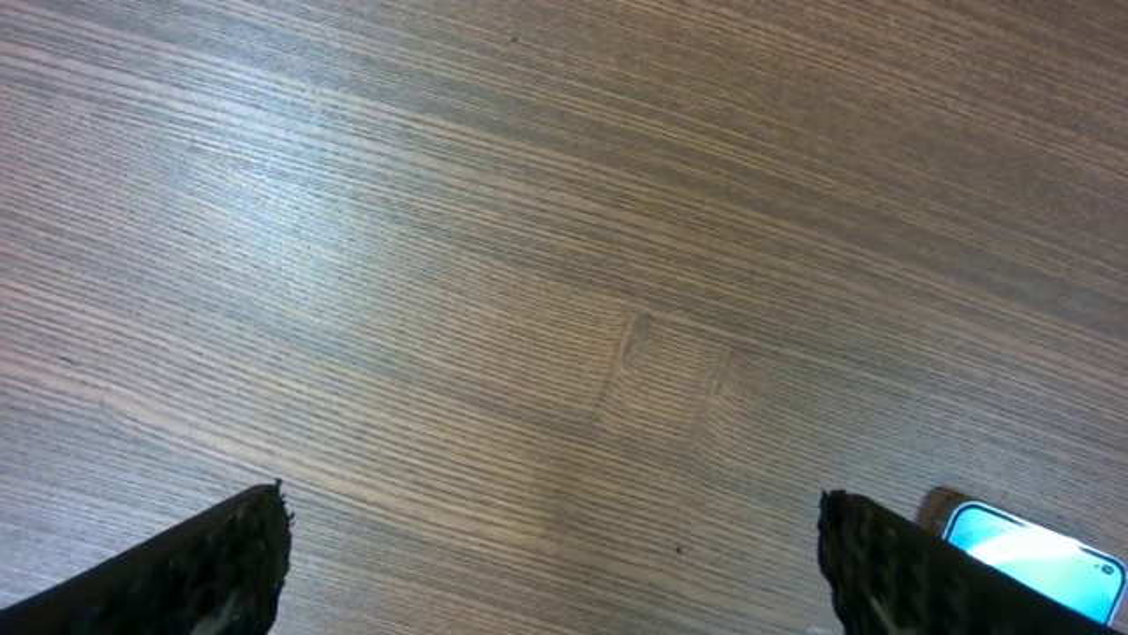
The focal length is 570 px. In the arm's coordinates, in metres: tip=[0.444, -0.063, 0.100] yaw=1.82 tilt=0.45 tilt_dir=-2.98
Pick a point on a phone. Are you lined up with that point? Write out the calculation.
Phone: pixel (1076, 574)
Going straight down, the gripper lands at: (548, 411)
Gap right in the picture ≈ 0.195 m
Gap up in the picture ≈ -0.059 m
Picture right, in the arm's axes = (cos(yaw), sin(yaw)) = (cos(1.82), sin(1.82)) = (-0.247, 0.969)
Picture up, in the arm's axes = (-sin(yaw), cos(yaw)) = (-0.969, -0.247)
Move = gap right * picture right + gap up * picture up = 0.195 * (-0.247, 0.969) + (-0.059) * (-0.969, -0.247) = (0.009, 0.204) m
New position = tip + move = (0.444, -0.063) + (0.009, 0.204) = (0.453, 0.141) m
Distance to move = sqrt(0.009^2 + 0.204^2) = 0.204 m
Lined up (within 0.02 m)? 0.204 >= 0.02, so no
